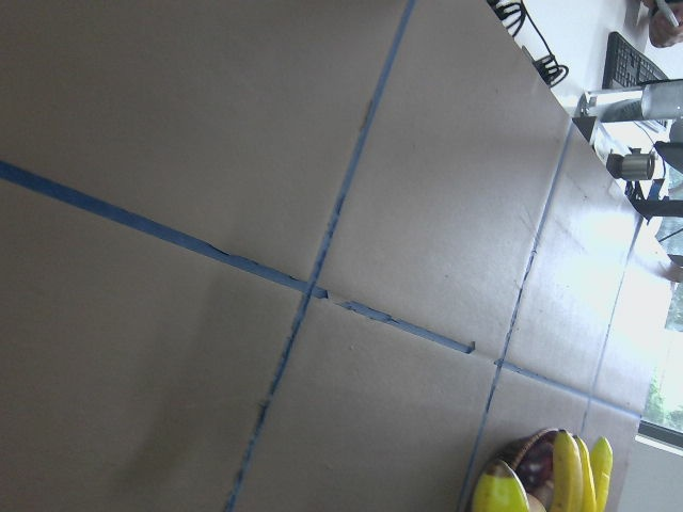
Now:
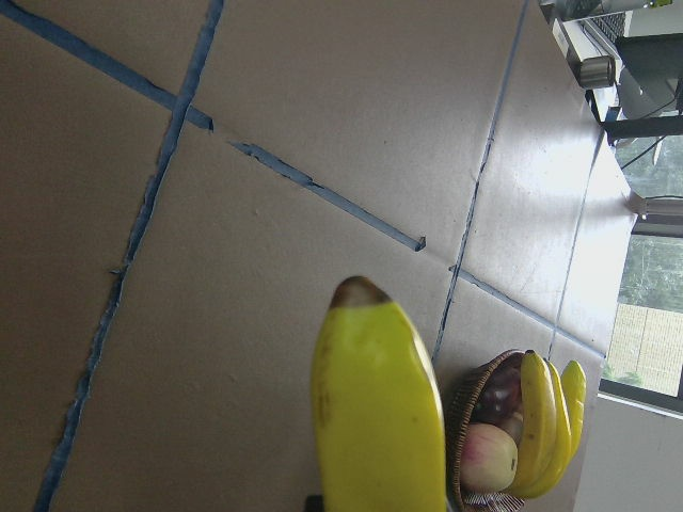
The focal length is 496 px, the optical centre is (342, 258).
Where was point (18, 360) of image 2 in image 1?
[207, 468]
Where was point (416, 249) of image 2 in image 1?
[467, 352]
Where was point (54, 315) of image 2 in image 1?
[228, 437]
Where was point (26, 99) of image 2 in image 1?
[223, 306]
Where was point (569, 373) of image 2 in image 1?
[597, 448]
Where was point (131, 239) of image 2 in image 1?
[274, 381]
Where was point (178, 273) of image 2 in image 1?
[300, 399]
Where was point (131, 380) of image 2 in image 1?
[267, 474]
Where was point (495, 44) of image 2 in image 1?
[540, 174]
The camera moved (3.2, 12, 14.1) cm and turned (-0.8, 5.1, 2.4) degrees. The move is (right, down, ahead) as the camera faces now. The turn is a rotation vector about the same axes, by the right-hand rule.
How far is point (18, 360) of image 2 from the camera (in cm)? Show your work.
In image 1: (207, 468)
Lens distortion: small
With the camera's turn undone = (207, 468) rotated by (0.8, -5.1, -2.4) degrees = (168, 472)
Disparity in x = 168 - 18 = 150 px
Pixels from centre = 168 - 342 = -174 px
Depth = (focal length * move right - pixels from centre * move ahead) / disparity = (496 * 3.2 - (-174) * 14.1) / 150 = (1587.2 - (-2453.4)) / 150 = 4040.6 / 150 = 26.9 cm
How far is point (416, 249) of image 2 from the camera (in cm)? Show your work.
In image 1: (467, 352)
Lens distortion: small
With the camera's turn undone = (467, 352) rotated by (0.8, -5.1, -2.4) degrees = (424, 339)
Disparity in y = 339 - 249 = 90 px
Pixels from centre = 339 - 258 = 81 px
Depth = (focal length * move down - pixels from centre * move ahead) / disparity = (496 * 12 - 81 * 14.1) / 90 = (5952 - 1142.1) / 90 = 4809.9 / 90 = 53.4 cm
